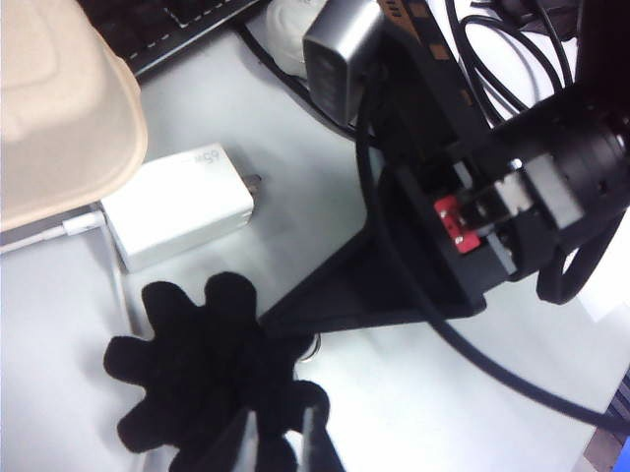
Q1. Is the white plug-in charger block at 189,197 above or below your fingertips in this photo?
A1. above

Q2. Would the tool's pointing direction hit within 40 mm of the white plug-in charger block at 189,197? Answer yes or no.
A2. no

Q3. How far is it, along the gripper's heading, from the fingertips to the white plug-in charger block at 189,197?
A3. 139 mm

